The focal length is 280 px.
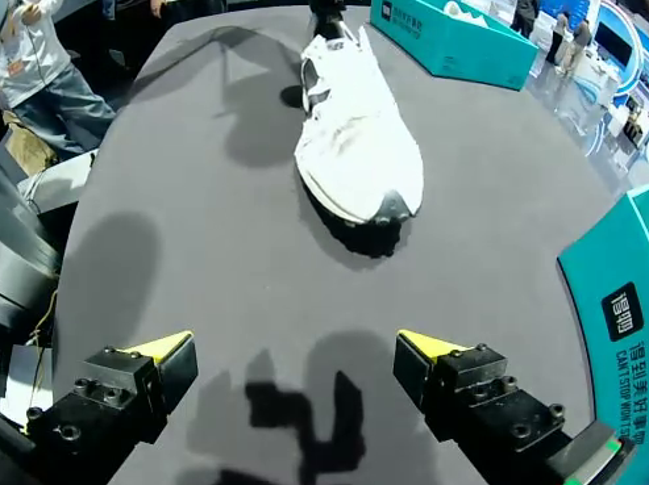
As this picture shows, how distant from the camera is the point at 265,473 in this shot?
0.159 meters

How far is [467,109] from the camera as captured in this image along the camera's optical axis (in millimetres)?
410

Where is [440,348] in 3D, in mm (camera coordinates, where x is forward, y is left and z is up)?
(88, -42, -37)

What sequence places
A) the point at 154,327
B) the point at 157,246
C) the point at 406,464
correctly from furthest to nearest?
the point at 157,246 → the point at 154,327 → the point at 406,464

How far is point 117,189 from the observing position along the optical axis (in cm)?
28.3

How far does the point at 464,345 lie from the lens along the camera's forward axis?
221 mm

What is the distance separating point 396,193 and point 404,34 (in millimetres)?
547

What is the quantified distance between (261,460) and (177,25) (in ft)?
3.739

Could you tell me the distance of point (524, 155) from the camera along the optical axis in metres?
0.364

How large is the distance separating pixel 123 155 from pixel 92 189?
0.069m

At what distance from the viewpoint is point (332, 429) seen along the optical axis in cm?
18.3

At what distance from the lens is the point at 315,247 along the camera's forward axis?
261mm

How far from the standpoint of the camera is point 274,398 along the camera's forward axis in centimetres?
19.3

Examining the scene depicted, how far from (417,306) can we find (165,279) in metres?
0.237

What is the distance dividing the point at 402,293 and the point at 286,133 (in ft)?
0.790

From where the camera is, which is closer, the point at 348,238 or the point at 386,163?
the point at 386,163

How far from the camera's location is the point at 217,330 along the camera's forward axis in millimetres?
216

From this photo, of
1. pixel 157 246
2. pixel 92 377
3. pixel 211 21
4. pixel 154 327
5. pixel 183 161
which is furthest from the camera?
pixel 211 21

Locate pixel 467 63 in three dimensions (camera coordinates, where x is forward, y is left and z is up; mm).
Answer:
(435, -310, 364)

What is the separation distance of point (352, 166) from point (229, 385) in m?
0.201

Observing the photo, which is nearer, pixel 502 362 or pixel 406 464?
pixel 502 362

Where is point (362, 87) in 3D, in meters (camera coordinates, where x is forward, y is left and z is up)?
(0.229, -0.038, 0.143)

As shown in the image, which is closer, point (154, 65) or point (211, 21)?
point (154, 65)
